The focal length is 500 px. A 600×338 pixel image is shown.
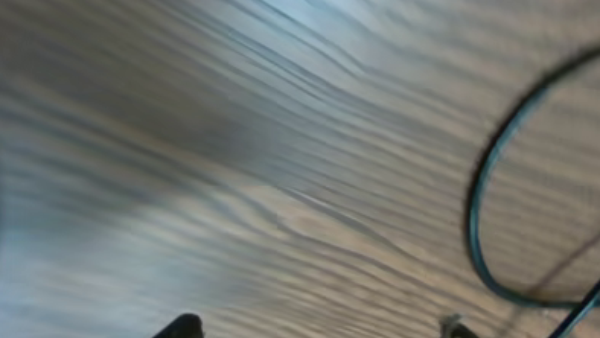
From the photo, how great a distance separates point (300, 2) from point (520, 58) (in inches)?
3.47

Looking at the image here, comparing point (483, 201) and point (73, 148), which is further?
point (483, 201)

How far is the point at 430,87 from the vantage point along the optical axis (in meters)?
0.17

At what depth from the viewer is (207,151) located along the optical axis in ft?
0.53

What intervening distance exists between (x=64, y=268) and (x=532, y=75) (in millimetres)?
181

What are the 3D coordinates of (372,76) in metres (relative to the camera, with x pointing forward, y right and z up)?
(0.167, 0.025, 0.031)

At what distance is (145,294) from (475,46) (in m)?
0.15

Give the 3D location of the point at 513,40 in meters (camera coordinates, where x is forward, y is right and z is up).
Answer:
(0.176, 0.078, 0.047)

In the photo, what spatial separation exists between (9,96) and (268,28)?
0.07 meters

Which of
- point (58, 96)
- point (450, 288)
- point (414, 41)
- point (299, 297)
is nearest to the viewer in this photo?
point (58, 96)

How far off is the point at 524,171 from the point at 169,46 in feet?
0.49

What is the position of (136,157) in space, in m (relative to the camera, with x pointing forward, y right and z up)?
(0.156, -0.050, 0.004)

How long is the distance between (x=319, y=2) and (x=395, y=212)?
3.41 inches

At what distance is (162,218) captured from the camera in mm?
167

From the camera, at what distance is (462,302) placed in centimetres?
22.9

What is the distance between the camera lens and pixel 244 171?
0.17 metres

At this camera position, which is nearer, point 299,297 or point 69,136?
point 69,136

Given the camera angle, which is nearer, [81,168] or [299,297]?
[81,168]

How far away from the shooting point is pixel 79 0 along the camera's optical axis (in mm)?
134

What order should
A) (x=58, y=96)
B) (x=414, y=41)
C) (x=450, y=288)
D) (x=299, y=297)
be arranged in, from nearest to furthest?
(x=58, y=96), (x=414, y=41), (x=299, y=297), (x=450, y=288)

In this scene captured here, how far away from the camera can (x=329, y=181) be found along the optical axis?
0.18m

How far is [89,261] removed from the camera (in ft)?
0.55

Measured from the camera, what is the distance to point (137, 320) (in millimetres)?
181
